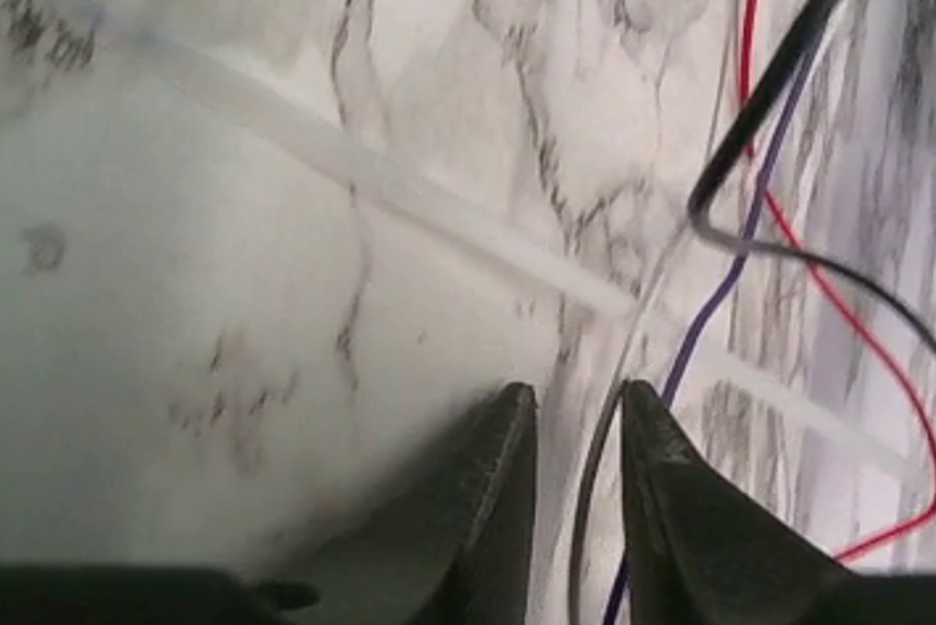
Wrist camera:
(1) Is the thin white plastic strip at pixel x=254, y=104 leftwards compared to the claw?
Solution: Yes
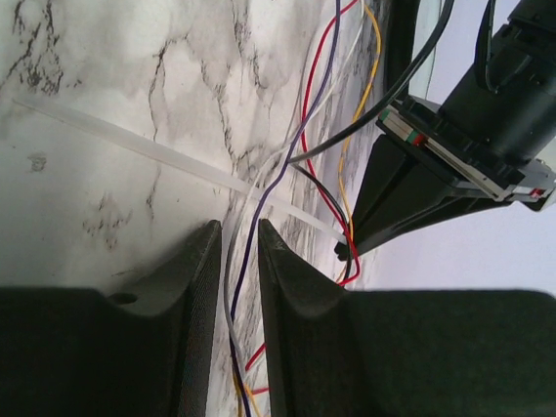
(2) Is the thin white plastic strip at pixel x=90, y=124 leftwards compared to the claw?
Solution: Yes
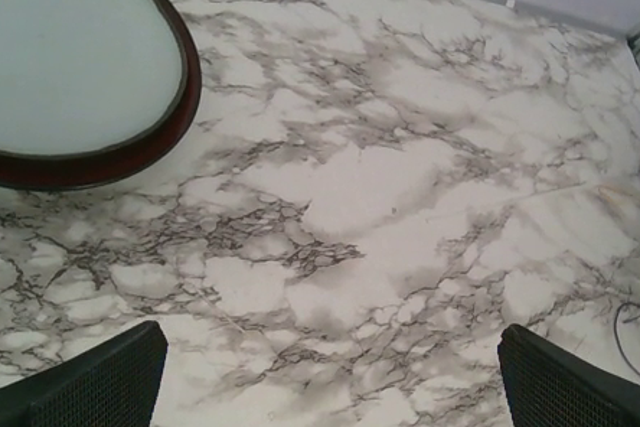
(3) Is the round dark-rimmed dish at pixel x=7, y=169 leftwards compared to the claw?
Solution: Yes
